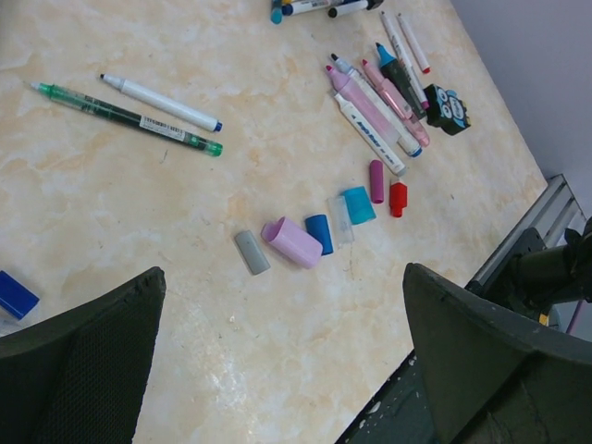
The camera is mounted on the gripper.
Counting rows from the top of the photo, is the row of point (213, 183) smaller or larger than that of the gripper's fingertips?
Smaller
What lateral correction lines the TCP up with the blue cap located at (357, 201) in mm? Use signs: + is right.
61
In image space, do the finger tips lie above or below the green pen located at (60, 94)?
Below
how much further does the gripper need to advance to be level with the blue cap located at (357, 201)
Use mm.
157
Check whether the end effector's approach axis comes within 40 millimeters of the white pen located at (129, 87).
No
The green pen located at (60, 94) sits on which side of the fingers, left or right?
left
